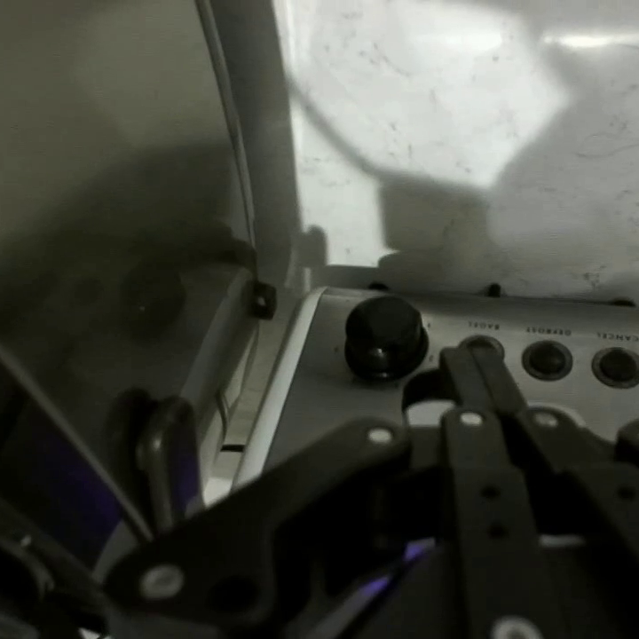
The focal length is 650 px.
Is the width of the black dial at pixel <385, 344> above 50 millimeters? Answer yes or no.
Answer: No.
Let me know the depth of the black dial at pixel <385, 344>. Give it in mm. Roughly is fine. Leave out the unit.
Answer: 222
